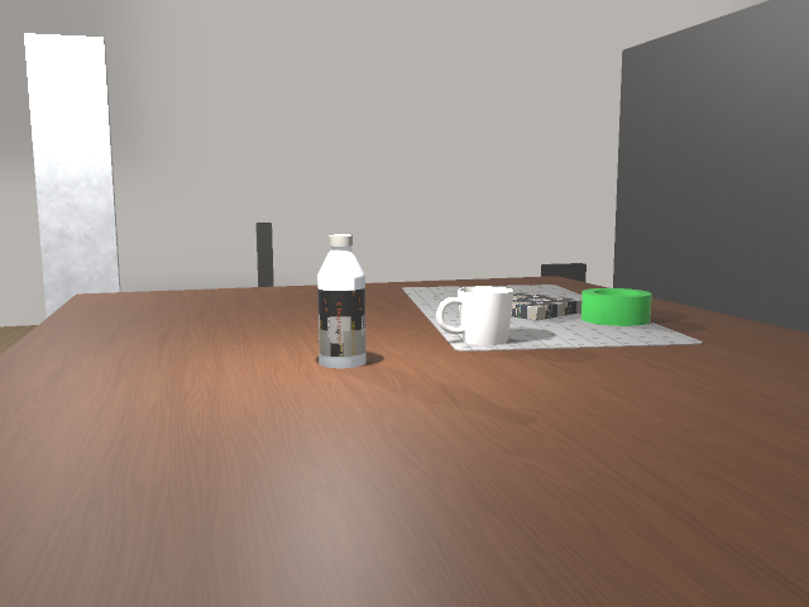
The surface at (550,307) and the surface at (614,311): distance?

11.7 cm

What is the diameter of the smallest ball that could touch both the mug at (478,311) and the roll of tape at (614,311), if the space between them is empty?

20.4 cm

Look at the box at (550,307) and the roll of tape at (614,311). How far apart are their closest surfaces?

2.8 cm

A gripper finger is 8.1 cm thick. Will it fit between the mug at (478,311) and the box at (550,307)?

Yes

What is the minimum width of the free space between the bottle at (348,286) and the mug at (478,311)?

13.5 cm

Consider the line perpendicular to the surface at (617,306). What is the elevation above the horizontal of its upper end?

0°

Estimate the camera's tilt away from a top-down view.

81°

